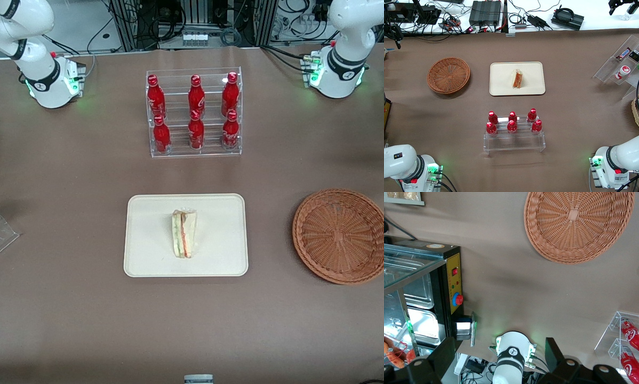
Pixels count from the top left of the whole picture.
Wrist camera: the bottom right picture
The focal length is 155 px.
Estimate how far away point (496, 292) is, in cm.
66.3
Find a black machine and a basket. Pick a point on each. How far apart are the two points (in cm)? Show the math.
Black machine: pixel (451, 292), depth ≈ 58.6 cm
Basket: pixel (575, 226), depth ≈ 49.5 cm
Gap across the image ≈ 48.4 cm
Depth gap = 58.6 - 49.5 = 9.1 cm
Total distance = √(gap across the image² + depth gap²) = √(48.4² + 9.1²) = 49.2 cm
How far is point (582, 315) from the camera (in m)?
0.64
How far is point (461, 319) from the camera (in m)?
0.69
